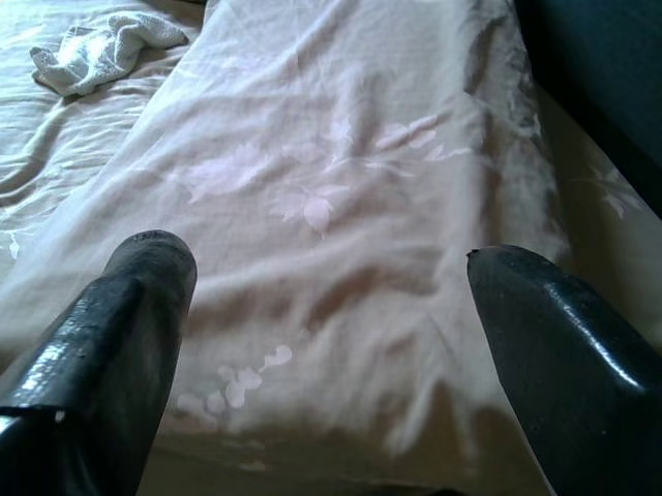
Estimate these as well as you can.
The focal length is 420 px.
Prompt: Depth comparison between the point at (342, 55) and the point at (494, 340): which is farther?
Response: the point at (342, 55)

Prompt: Is the point at (85, 122) more distant from the camera than 26 cm? (yes/no)
Response: yes

Prompt: Estimate depth: the point at (139, 176).
Response: 29.6 cm

